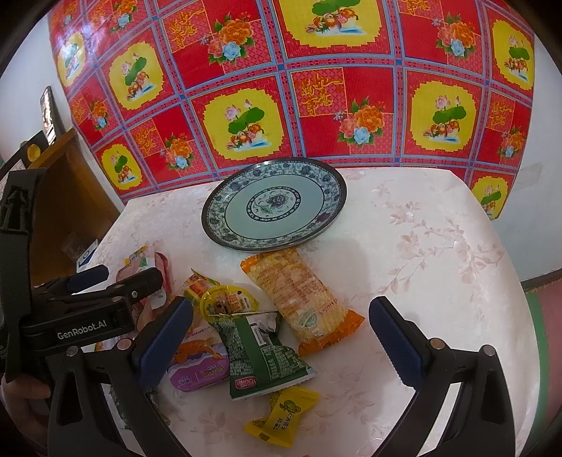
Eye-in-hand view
Question: Between the purple tin at x=196, y=369 and the white flowered cloth at x=421, y=246, how much farther out is the latter? Use m. Digits only.
Answer: 0.045

Question: Taking depth into account, what's the distance between the yellow candy at x=281, y=411 and the orange cracker pack at x=302, y=299? Use m. Digits only.
Answer: 0.082

Question: What's the distance from my viewpoint to the yellow candy at x=281, y=411? Use m. Digits only.
Answer: 0.101

Question: how far away is the green packet at x=259, y=355 from the camera in this shot
Use m. Digits only.
Answer: 0.119

Question: Can you measure the green packet at x=259, y=355 to the yellow jelly cup at x=224, y=302? Use m. Digits only.
Answer: 0.059

Question: What distance is the yellow jelly cup at x=224, y=302 from the camera at? Use m. Digits only.
Answer: 0.165

